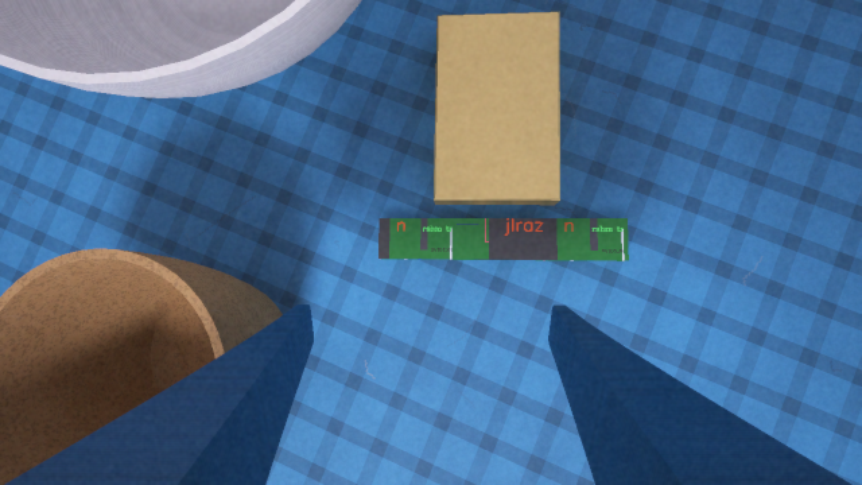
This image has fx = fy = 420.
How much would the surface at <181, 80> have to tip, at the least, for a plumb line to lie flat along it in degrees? 10
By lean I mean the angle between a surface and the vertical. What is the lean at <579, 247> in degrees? 90
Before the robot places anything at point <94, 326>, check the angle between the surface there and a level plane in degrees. 81
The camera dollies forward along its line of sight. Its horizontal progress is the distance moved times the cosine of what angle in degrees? 83
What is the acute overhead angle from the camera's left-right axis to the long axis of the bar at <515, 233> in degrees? 1
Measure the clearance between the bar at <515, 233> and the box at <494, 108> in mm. 6
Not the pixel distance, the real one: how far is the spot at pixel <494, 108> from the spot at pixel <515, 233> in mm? 51
